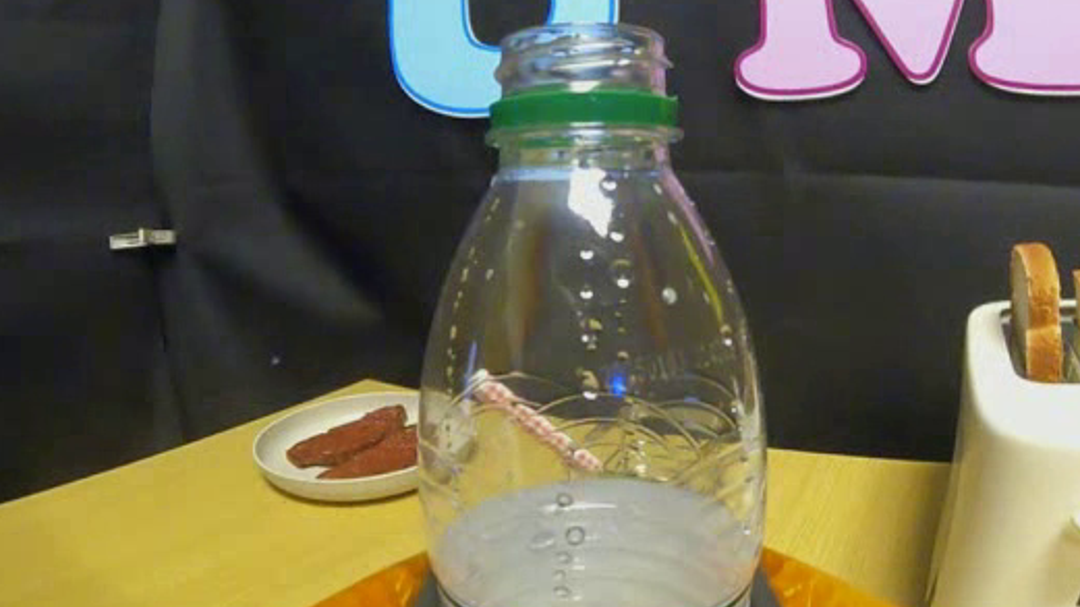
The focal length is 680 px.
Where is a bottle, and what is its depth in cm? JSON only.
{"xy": [589, 384], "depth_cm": 9.6}
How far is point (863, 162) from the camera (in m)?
0.529
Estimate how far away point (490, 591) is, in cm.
9.7
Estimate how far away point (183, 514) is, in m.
0.445
